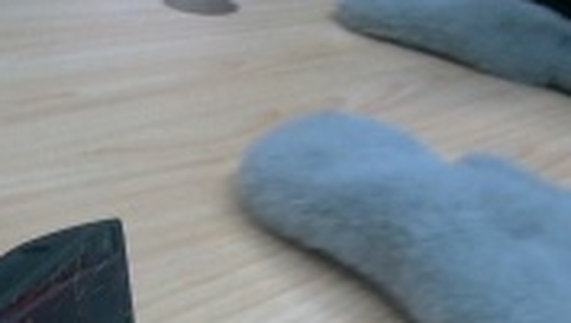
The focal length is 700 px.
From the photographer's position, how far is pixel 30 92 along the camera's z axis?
0.358m

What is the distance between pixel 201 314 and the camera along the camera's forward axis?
0.223 m

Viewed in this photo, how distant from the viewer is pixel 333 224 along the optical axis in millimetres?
243

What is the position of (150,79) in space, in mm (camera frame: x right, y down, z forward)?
(-68, -42, 386)

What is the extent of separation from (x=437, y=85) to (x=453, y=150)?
8.7cm

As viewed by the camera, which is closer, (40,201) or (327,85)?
(40,201)

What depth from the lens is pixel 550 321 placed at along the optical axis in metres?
0.190

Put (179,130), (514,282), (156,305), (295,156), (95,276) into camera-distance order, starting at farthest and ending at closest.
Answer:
(179,130)
(295,156)
(156,305)
(514,282)
(95,276)

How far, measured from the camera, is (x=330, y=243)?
24.5 centimetres

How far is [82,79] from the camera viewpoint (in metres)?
0.377

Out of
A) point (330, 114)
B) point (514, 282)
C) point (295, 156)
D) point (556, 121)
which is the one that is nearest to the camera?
point (514, 282)

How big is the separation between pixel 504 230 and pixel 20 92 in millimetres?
240

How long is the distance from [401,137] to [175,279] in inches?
4.04

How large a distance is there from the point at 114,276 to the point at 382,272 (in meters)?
0.151

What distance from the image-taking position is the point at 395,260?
0.222m

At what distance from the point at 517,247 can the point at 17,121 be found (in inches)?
8.80

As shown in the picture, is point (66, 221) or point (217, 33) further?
point (217, 33)

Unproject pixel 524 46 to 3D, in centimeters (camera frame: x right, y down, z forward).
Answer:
(15.3, -7.4, 43.8)

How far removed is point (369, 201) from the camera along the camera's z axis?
0.236 metres

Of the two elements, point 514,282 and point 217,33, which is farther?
point 217,33

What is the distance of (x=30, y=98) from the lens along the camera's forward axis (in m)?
0.351

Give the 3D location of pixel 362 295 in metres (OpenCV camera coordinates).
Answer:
(0.027, 0.046, 0.237)

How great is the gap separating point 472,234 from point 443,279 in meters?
0.020
